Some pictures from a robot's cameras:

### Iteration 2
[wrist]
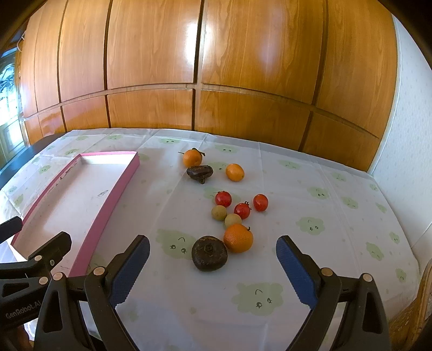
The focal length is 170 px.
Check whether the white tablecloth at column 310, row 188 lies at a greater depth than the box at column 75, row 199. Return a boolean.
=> true
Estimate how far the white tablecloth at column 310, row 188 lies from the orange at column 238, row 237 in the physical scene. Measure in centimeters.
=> 25.5 centimeters

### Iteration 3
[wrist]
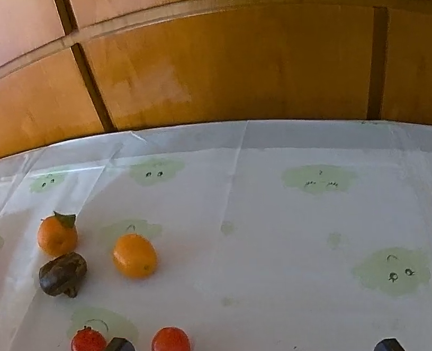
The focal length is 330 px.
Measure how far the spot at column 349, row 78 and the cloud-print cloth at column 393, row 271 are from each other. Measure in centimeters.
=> 25.2 centimeters
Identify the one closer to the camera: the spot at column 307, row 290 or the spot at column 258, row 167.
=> the spot at column 307, row 290
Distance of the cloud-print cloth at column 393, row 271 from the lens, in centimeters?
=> 21.4 centimeters

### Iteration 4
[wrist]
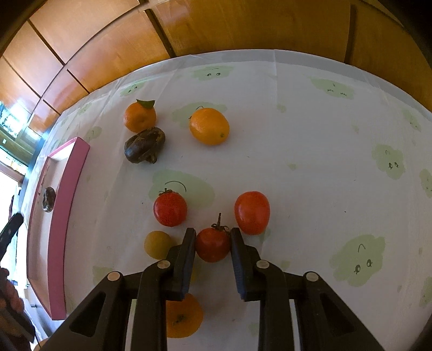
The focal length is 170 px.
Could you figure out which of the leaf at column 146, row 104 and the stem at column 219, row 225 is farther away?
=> the leaf
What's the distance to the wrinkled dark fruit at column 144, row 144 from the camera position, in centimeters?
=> 14.4 centimeters

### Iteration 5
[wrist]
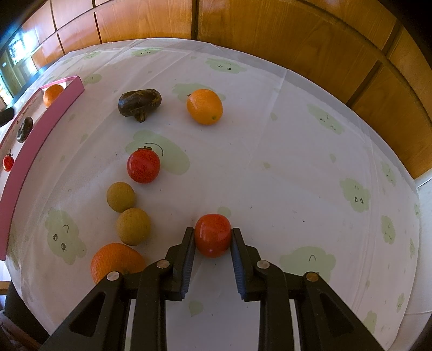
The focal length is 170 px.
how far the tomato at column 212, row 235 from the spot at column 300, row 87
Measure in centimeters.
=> 27.0 centimeters
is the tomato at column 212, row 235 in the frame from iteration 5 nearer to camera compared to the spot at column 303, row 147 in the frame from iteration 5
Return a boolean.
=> true

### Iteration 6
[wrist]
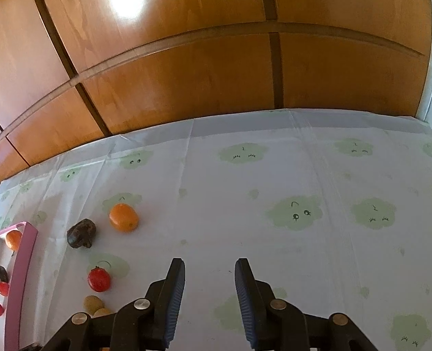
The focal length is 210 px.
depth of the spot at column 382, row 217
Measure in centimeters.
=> 19.2 centimeters
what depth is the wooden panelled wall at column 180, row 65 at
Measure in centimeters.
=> 33.8 centimeters
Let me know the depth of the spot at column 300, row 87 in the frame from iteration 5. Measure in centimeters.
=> 21.3 centimeters
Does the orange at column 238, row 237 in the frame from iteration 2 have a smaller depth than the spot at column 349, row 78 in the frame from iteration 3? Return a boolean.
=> true
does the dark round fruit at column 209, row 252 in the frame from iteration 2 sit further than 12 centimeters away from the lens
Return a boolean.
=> true
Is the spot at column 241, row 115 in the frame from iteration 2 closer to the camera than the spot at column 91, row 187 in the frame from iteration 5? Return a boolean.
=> false
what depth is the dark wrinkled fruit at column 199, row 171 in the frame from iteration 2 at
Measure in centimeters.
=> 30.8 centimeters
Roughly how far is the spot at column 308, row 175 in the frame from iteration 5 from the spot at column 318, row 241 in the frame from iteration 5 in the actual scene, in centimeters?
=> 6.8 centimeters
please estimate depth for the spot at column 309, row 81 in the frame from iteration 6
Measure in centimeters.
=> 33.8 centimeters
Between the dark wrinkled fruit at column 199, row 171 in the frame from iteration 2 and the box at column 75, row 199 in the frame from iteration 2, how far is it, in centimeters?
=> 25.6 centimeters
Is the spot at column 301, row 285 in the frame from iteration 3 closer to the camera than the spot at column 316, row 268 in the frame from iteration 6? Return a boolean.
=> false
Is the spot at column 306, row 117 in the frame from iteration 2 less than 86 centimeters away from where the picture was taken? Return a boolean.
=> true
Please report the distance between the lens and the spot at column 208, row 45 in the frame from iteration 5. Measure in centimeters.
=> 24.2 centimeters
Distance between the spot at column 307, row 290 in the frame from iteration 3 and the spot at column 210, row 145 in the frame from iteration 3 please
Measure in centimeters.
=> 21.4 centimeters
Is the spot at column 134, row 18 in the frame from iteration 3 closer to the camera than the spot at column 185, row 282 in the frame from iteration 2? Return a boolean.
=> false
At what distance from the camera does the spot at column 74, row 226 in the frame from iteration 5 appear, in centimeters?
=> 10.9 centimeters
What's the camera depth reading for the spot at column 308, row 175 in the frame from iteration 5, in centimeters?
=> 15.2 centimeters
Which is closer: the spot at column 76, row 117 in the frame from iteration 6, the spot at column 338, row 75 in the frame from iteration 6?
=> the spot at column 338, row 75 in the frame from iteration 6
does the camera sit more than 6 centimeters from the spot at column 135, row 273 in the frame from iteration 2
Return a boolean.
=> true
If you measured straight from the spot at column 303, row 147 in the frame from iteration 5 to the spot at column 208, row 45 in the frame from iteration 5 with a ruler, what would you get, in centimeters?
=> 27.7 centimeters
